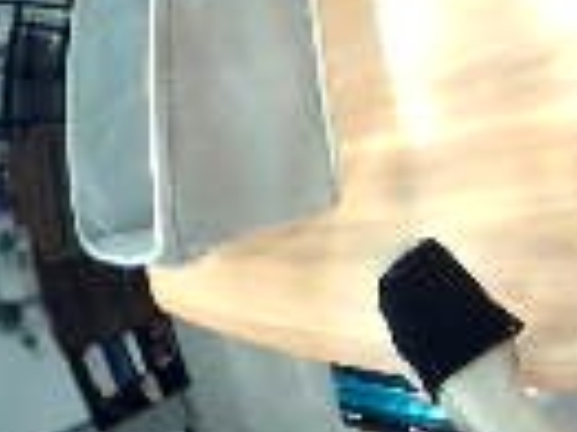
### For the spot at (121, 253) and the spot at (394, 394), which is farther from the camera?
It would be the spot at (394, 394).

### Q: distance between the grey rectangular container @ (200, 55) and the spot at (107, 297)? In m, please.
They're about 2.383 meters apart.

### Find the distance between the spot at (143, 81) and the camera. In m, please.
The depth is 0.382 meters.

